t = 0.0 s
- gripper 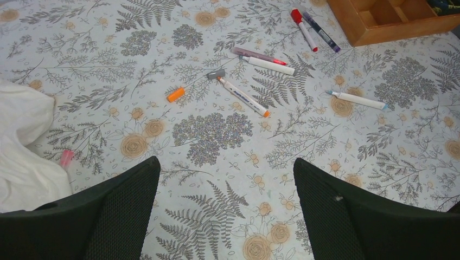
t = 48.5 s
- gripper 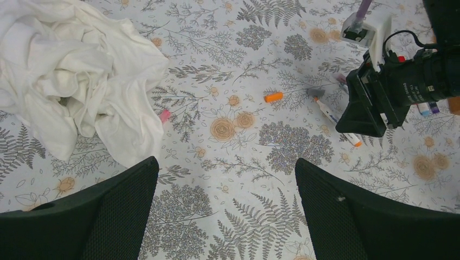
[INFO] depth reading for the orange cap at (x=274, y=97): 40.0 cm
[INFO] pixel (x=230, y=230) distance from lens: 32.9 cm
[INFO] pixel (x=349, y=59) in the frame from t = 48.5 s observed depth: 46.6 cm
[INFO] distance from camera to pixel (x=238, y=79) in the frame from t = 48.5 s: 41.0 cm
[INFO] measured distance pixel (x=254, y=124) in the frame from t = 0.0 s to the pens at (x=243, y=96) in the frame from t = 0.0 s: 5.3 cm
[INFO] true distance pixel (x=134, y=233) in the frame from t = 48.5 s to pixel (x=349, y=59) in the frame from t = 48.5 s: 49.6 cm
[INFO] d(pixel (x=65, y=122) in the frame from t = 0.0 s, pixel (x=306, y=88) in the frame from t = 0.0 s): 40.9 cm
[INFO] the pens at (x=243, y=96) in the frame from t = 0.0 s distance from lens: 40.2 cm
